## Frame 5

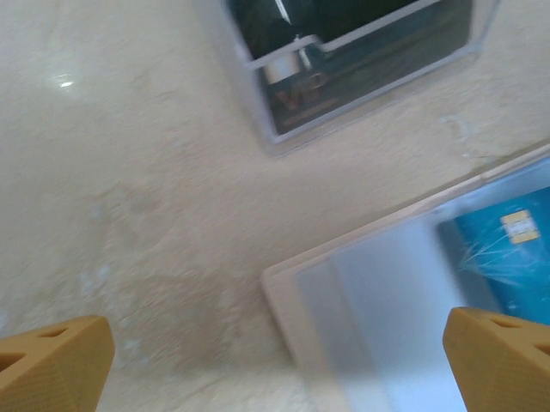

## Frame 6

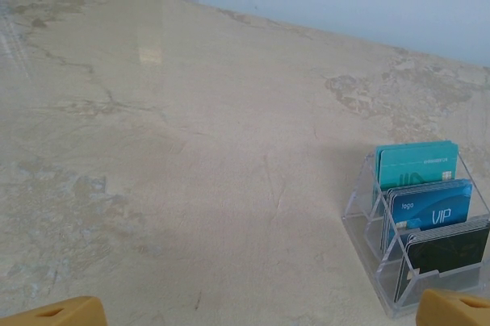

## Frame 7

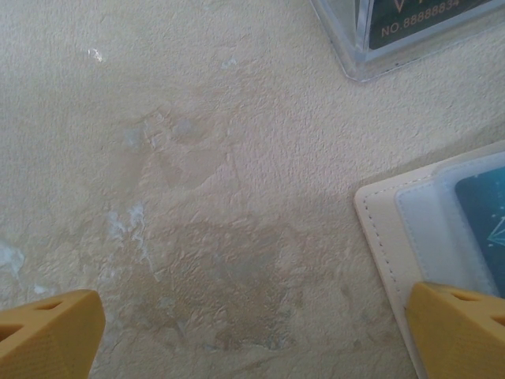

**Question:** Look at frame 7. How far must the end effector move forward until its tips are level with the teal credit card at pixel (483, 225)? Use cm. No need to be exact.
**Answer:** about 1 cm

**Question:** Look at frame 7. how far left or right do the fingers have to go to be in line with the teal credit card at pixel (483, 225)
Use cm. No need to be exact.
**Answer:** right: 7 cm

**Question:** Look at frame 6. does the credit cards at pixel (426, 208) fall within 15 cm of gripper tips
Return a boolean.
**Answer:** false

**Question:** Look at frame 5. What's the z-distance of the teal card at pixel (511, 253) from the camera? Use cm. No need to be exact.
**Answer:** about 13 cm

